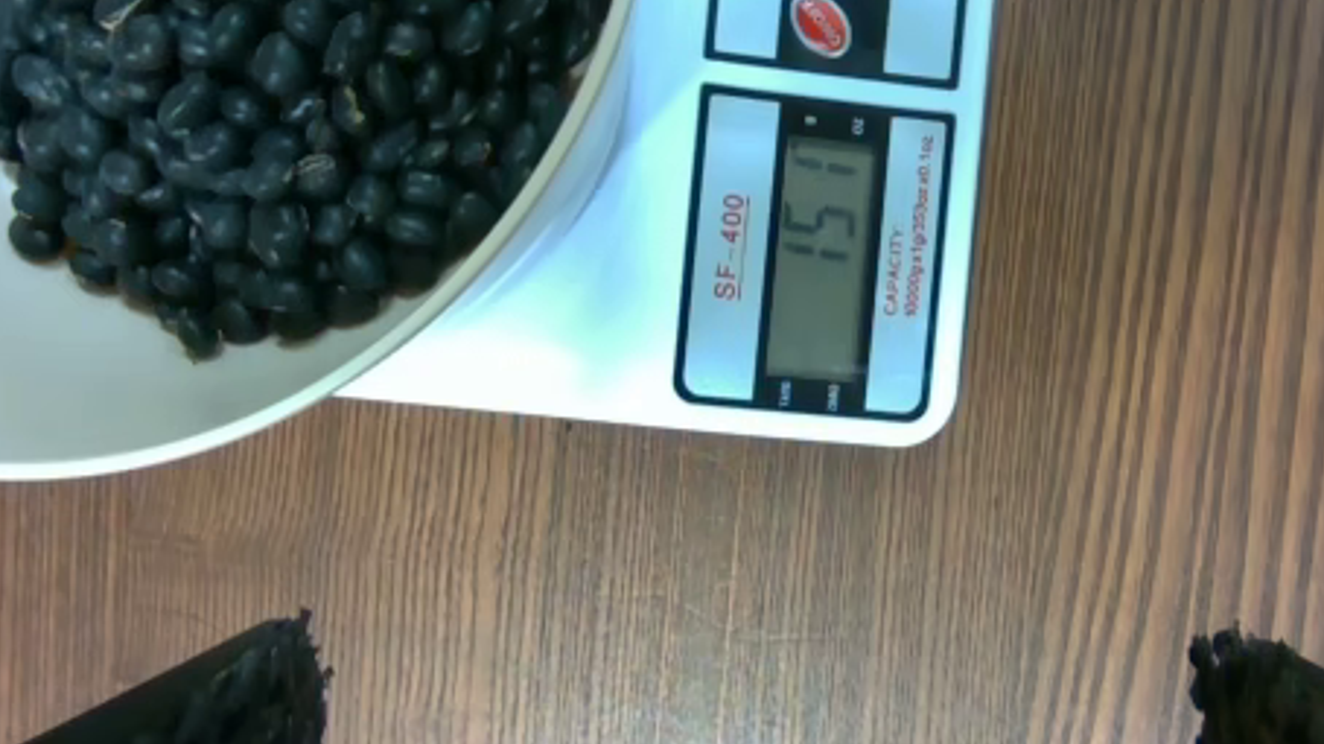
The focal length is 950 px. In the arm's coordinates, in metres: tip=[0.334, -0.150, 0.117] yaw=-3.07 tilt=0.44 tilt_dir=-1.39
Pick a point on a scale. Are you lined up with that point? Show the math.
Scale: at (739, 307)
Going straight down, the gripper lands at: (809, 481)
Gap right in the image: about -0.015 m
Gap up in the image: about 0.040 m
Image right, in the arm's axes = (cos(yaw), sin(yaw)) = (cos(-3.07), sin(-3.07)) = (-0.997, -0.072)
Image up, in the arm's axes = (-sin(yaw), cos(yaw)) = (0.072, -0.997)
Move = gap right * image right + gap up * image up = -0.015 * (-0.997, -0.072) + 0.040 * (0.072, -0.997) = (0.018, -0.039) m
New position = tip + move = (0.334, -0.150) + (0.018, -0.039) = (0.352, -0.189) m
Length of the move = sqrt(0.018^2 + (-0.039)^2) = 0.043 m
Lined up (within 0.02 m)? 0.043 >= 0.02, so no
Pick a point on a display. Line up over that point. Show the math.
Display: at (818, 310)
Going straight down, the gripper lands at: (809, 481)
Gap right in the image: about 0.002 m
Gap up in the image: about 0.040 m
Image right, in the arm's axes = (cos(yaw), sin(yaw)) = (cos(-3.07), sin(-3.07)) = (-0.997, -0.072)
Image up, in the arm's axes = (-sin(yaw), cos(yaw)) = (0.072, -0.997)
Move = gap right * image right + gap up * image up = 0.002 * (-0.997, -0.072) + 0.040 * (0.072, -0.997) = (0.001, -0.040) m
New position = tip + move = (0.334, -0.150) + (0.001, -0.040) = (0.335, -0.190) m
Length of the move = sqrt(0.001^2 + (-0.040)^2) = 0.040 m
Lined up to begin with (within 0.02 m)? 0.040 >= 0.02, so no
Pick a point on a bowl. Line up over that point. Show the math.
Bowl: at (18, 383)
Going straight down, the gripper lands at: (809, 481)
Gap right in the image: about -0.124 m
Gap up in the image: about 0.026 m
Image right, in the arm's axes = (cos(yaw), sin(yaw)) = (cos(-3.07), sin(-3.07)) = (-0.997, -0.072)
Image up, in the arm's axes = (-sin(yaw), cos(yaw)) = (0.072, -0.997)
Move = gap right * image right + gap up * image up = -0.124 * (-0.997, -0.072) + 0.026 * (0.072, -0.997) = (0.126, -0.017) m
New position = tip + move = (0.334, -0.150) + (0.126, -0.017) = (0.460, -0.167) m
Length of the move = sqrt(0.126^2 + (-0.017)^2) = 0.127 m
Lined up to begin with (within 0.02 m)? 0.127 >= 0.02, so no
